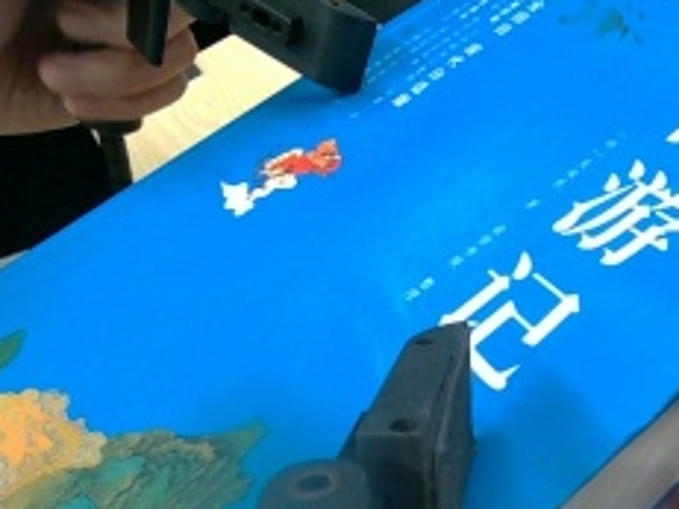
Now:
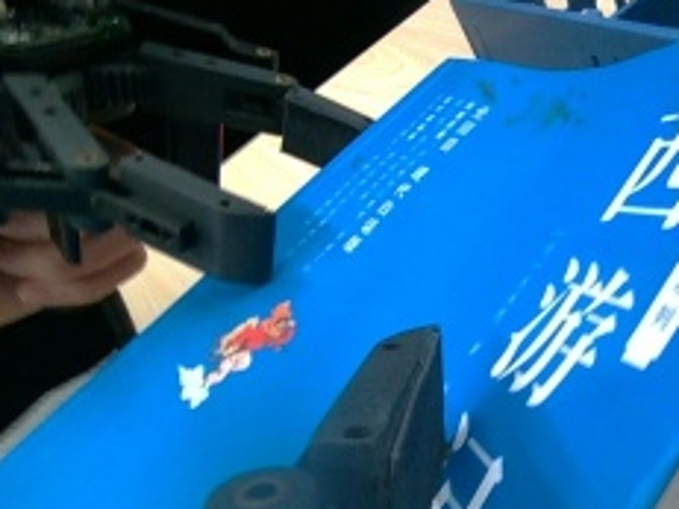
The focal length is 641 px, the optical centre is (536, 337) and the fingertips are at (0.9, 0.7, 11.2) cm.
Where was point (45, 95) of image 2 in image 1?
out of view
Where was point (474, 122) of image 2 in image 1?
[529, 13]
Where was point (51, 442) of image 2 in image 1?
[92, 233]
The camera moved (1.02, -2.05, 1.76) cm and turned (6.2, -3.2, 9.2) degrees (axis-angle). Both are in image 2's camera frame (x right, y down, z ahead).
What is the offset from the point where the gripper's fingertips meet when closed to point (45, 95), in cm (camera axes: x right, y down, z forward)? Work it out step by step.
Same point in image 1: out of view, so can't triangulate
Depth ≈ 17.0 cm
Right of the camera ≈ -13.2 cm
Down from the camera ≈ -6.5 cm
From the fingertips = (right, down, depth) - fingertips = (-13.2, -6.5, 17.0) - (0.9, 0.7, 11.2) = (-14.1, -7.2, 5.8) cm
Between the fingers? no
